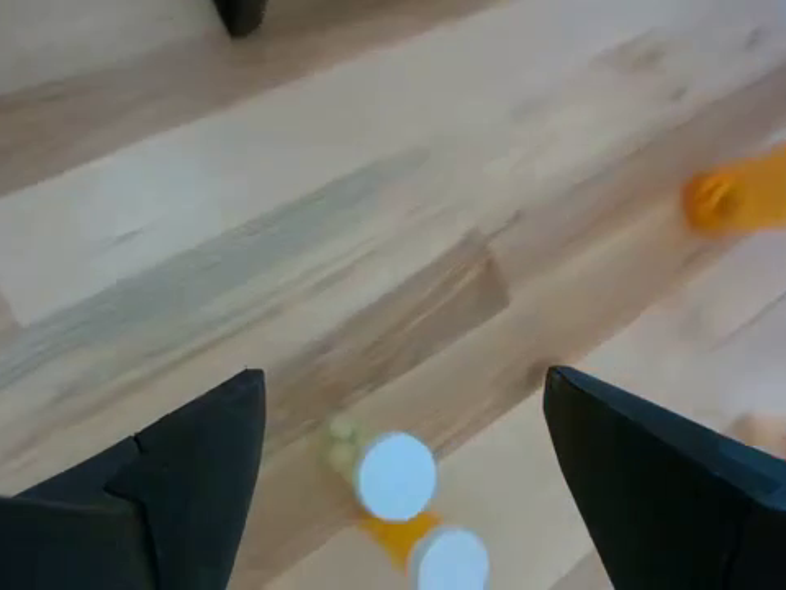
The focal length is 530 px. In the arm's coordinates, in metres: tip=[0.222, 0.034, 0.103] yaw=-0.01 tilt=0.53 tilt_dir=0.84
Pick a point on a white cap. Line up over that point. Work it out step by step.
White cap: at (397, 469)
Going straight down, the gripper lands at: (284, 359)
Offset right in the picture: about 0.022 m
Offset up in the picture: about -0.032 m
Picture right, in the arm's axes = (cos(yaw), sin(yaw)) = (cos(-0.01), sin(-0.01)) = (1.000, -0.010)
Picture up, in the arm's axes = (-sin(yaw), cos(yaw)) = (0.010, 1.000)
Move = offset right * picture right + offset up * picture up = 0.022 * (1.000, -0.010) + (-0.032) * (0.010, 1.000) = (0.022, -0.032) m
New position = tip + move = (0.222, 0.034) + (0.022, -0.032) = (0.244, 0.002) m
Length of the move = sqrt(0.022^2 + (-0.032)^2) = 0.039 m
Lined up before moving (within 0.02 m)? 0.039 >= 0.02, so no
